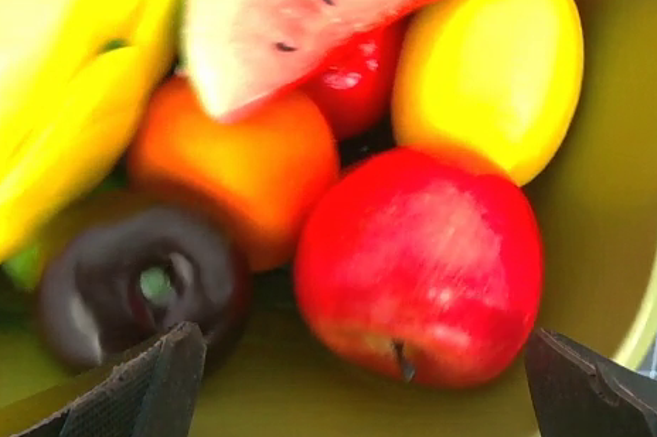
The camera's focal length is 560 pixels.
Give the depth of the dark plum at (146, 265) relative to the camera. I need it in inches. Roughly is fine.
6
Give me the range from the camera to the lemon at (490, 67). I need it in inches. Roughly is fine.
7
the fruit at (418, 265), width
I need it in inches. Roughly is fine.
3
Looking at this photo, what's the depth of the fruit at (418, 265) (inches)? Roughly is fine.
6
